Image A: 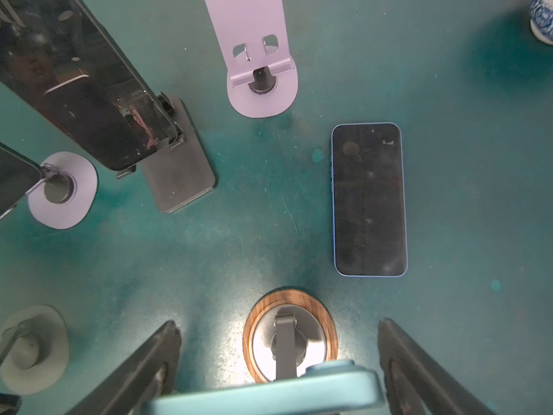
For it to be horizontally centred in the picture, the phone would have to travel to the left.
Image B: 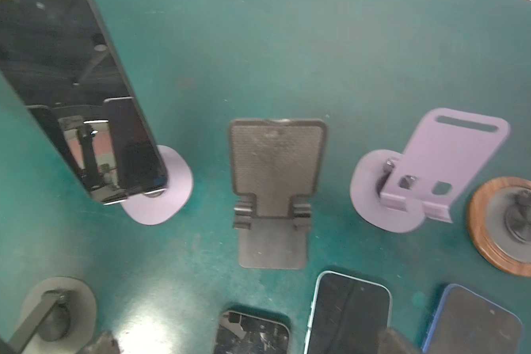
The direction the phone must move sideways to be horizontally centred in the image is right.
